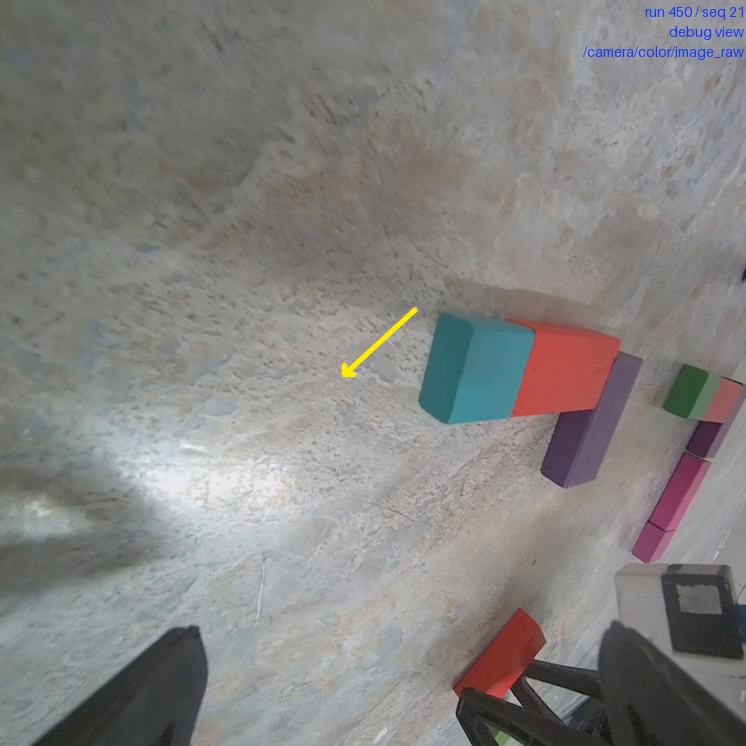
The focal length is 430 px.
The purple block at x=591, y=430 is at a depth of 0.188 m.
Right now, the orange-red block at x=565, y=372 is 0.104 m from the gripper tips.
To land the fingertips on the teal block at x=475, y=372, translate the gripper 0.021 m right, 0.038 m up and 0.054 m forward.
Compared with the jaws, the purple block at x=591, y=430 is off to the right.
